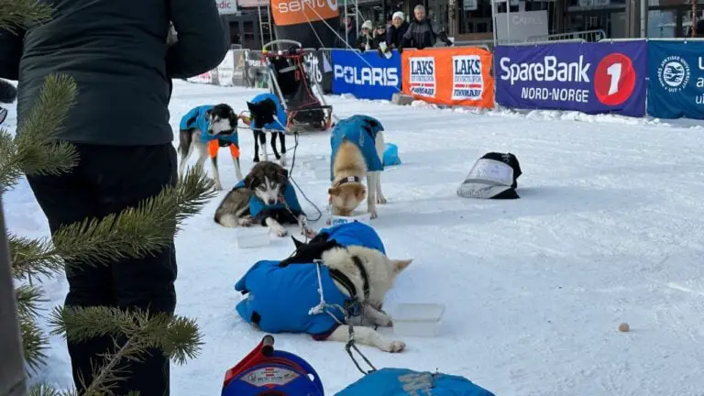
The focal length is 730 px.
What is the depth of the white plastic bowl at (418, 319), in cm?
345.1
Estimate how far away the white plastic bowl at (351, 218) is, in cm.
535.2
